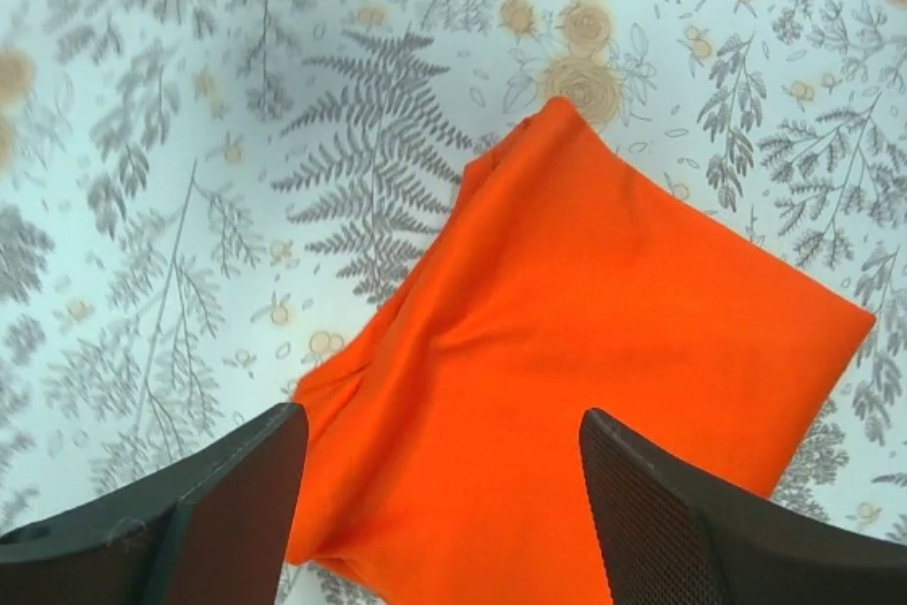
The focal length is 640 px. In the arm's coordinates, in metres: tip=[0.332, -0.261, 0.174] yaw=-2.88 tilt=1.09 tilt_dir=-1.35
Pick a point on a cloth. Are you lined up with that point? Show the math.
Cloth: pixel (573, 290)
Spot straight below the gripper: (415, 449)
Gap right in the picture ≈ 0.069 m
Gap up in the picture ≈ 0.072 m
Picture right, in the arm's axes = (cos(yaw), sin(yaw)) = (cos(-2.88), sin(-2.88)) = (-0.966, -0.259)
Picture up, in the arm's axes = (-sin(yaw), cos(yaw)) = (0.259, -0.966)
Move = gap right × picture right + gap up × picture up = 0.069 × (-0.966, -0.259) + 0.072 × (0.259, -0.966) = (-0.048, -0.087) m
New position = tip + move = (0.332, -0.261) + (-0.048, -0.087) = (0.284, -0.348) m
Length of the move = √((-0.048)² + (-0.087)²) = 0.099 m
Lined up (within 0.02 m)? 0.099 ≥ 0.02, so no
